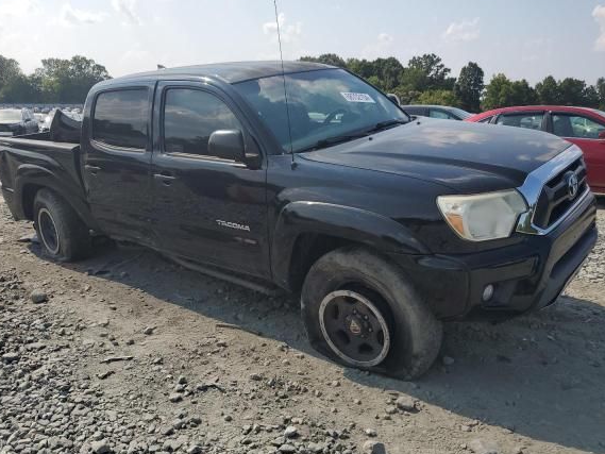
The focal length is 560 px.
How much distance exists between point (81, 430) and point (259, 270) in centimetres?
150

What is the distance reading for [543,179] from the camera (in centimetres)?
319

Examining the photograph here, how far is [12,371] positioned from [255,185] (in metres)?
2.02

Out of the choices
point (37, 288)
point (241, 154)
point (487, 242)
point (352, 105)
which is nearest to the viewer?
point (487, 242)

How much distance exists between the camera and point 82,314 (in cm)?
458

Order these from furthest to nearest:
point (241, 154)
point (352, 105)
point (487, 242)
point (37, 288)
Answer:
point (37, 288)
point (352, 105)
point (241, 154)
point (487, 242)

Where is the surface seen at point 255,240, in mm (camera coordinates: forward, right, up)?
(3806, -318, -94)

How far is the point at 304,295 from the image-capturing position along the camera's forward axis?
3637 millimetres

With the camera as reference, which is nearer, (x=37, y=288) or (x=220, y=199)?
(x=220, y=199)

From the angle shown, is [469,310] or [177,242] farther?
[177,242]

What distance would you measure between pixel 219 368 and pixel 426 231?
64.6 inches

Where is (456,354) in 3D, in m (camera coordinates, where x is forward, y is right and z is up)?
(3.71, 1.02, -0.84)

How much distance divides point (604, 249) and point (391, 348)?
3.38 metres

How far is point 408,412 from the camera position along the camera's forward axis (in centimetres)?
314

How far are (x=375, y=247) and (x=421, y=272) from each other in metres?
0.30

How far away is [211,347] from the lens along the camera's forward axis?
12.9 ft

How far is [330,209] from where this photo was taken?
129 inches

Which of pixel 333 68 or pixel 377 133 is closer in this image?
pixel 377 133

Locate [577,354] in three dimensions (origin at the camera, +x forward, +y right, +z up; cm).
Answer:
(365, 178, -83)

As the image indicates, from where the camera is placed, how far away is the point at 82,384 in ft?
11.5

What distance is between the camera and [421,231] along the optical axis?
9.90 ft

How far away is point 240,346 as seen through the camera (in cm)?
395

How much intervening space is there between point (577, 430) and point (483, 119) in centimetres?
713
